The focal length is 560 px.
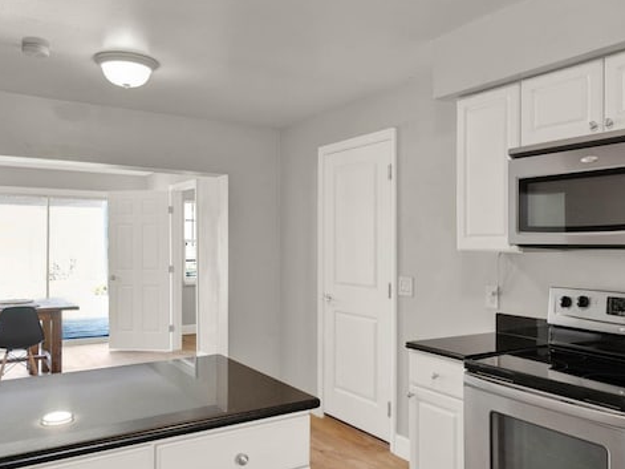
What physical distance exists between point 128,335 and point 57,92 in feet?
12.7

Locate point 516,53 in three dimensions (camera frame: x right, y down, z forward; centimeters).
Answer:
(88, -77, 237)

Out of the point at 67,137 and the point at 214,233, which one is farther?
the point at 214,233

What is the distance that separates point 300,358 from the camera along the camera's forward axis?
15.5ft

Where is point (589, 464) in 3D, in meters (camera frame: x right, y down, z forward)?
(0.91, 0.75, 1.78)

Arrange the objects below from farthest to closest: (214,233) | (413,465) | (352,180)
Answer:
(214,233) > (352,180) > (413,465)

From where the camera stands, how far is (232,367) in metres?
2.00

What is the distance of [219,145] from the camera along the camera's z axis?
477 centimetres

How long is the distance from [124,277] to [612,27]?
6205 mm

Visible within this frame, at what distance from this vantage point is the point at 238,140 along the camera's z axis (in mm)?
4861

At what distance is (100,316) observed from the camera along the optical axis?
9.09m

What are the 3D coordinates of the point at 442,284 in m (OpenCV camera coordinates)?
(0.77, 0.30, 3.26)

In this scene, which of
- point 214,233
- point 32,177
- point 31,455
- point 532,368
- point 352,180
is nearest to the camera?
point 31,455

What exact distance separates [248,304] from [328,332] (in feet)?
2.94

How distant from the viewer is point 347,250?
4.12 meters

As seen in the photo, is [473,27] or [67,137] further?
[67,137]

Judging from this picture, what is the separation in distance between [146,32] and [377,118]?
5.40 ft

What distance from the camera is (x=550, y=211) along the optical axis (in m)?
2.25

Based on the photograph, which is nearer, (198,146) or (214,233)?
(198,146)

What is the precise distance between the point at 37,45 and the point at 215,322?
11.8 feet

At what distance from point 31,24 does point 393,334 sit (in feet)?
8.69

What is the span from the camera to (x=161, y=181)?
25.6 feet

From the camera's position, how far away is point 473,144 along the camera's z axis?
2.62 meters
